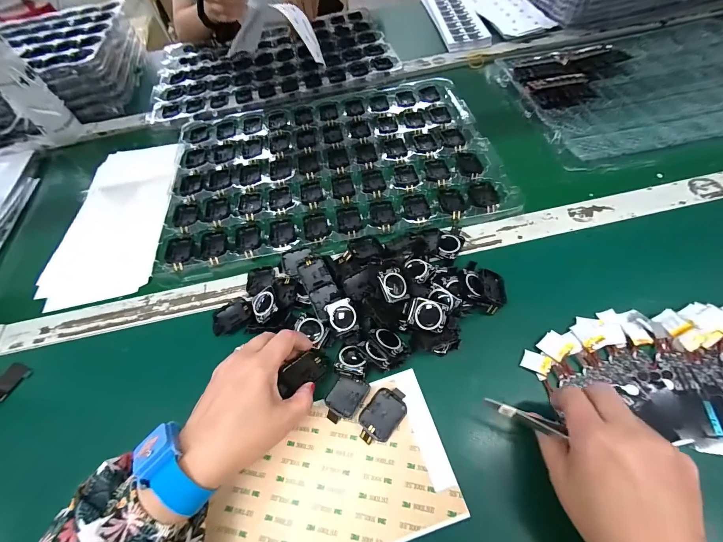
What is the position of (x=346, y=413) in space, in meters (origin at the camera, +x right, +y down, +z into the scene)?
(-0.014, 0.136, 0.302)

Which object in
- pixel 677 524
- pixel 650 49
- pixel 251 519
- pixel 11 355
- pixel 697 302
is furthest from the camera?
pixel 650 49

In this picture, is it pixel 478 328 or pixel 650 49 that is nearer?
pixel 478 328

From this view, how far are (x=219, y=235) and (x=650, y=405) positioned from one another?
0.500m

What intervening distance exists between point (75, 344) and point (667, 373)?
63.2cm

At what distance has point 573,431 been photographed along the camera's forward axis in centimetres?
22.2

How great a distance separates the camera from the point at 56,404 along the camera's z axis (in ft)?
1.270

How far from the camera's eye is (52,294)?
43.8cm

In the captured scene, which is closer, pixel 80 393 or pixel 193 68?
pixel 80 393

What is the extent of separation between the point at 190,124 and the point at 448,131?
44.8 centimetres

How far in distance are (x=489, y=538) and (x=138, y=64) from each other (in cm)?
102.8

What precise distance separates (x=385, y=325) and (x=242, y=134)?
1.414 feet

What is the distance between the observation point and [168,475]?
209 millimetres

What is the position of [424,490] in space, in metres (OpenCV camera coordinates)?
(0.053, 0.187, 0.269)

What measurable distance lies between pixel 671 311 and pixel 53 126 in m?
0.960

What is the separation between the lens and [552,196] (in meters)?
0.446

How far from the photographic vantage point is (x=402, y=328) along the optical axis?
0.331 m

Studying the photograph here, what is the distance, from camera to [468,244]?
1.305ft

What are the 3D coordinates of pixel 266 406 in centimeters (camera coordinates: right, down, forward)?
(-7.3, 10.4, 24.1)

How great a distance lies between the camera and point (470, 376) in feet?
1.047

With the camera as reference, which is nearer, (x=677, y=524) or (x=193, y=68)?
(x=677, y=524)

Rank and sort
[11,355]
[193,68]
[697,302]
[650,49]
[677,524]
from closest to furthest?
[677,524], [697,302], [11,355], [650,49], [193,68]

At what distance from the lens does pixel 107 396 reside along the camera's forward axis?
1.436 feet
